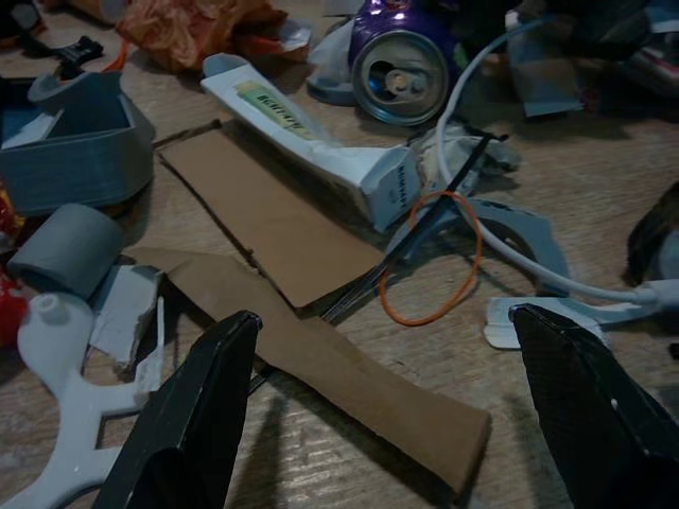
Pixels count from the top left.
<question>What distance separates the spot at (52, 132) from the camera?</question>
<answer>About 21.1 centimetres</answer>
<question>The spot at (507, 55) or the spot at (86, 156): which one is farther away from the camera?</question>
<answer>The spot at (507, 55)</answer>
<question>What is the true 3D distance from the spot at (215, 173) to the spot at (52, 132)?</question>
<answer>About 8.3 centimetres</answer>
<question>Measure the straight-line distance from the spot at (98, 79) to the spot at (507, 55).</question>
<answer>About 22.1 centimetres</answer>
